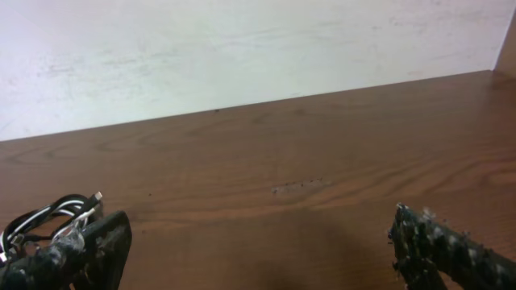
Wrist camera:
Do I correct left or right to get aligned with the coil near 48,217?
=> left
Measured only along the gripper's pointing direction, how far away from the fingertips is the coil near 48,217? Report lengths in cm. A rough figure will do. Number only.
=> 22
